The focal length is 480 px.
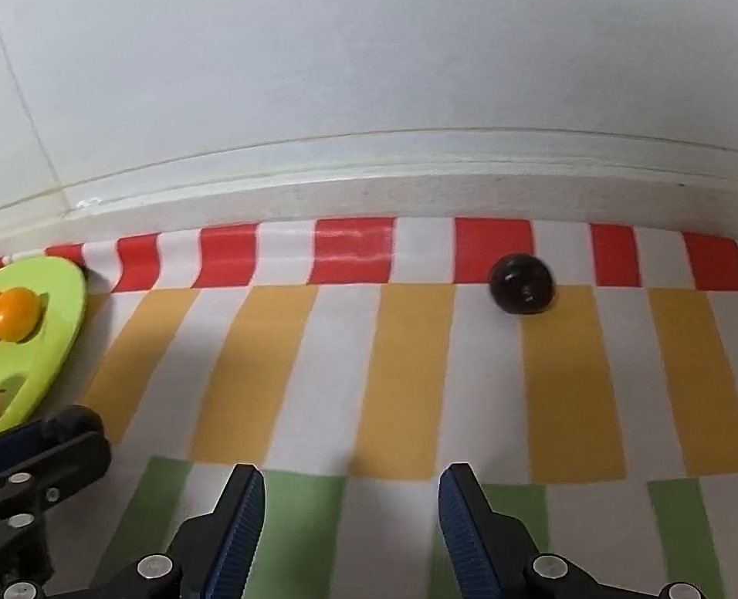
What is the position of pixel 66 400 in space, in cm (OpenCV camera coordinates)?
(-15.5, 4.8, 20.5)

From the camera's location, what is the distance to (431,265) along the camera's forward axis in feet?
0.799

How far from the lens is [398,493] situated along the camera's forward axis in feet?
0.504

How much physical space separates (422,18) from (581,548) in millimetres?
230

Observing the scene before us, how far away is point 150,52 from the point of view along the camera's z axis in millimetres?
215

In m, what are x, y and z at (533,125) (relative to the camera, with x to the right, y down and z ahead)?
(0.086, -0.093, 0.228)

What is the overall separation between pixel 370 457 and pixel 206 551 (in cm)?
9.5

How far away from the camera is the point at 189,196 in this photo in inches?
10.29

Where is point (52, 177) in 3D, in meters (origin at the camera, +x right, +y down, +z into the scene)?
(-0.218, -0.091, 0.270)

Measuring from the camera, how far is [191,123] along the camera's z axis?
0.245 m

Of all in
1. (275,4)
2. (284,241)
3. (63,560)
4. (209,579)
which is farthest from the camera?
(284,241)

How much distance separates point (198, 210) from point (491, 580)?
25.0 cm

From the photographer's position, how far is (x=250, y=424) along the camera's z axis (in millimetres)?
184

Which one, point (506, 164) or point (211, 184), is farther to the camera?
point (211, 184)

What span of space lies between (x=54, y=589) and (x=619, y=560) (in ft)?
0.680

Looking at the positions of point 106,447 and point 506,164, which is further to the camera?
point 506,164

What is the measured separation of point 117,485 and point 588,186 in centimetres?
26.6

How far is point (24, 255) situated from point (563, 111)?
372 millimetres

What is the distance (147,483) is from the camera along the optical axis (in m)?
0.165

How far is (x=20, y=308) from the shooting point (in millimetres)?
231

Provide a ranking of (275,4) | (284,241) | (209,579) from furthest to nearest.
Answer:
1. (284,241)
2. (275,4)
3. (209,579)

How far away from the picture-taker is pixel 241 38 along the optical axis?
21.2 centimetres

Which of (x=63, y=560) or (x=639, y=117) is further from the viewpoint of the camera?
(x=639, y=117)
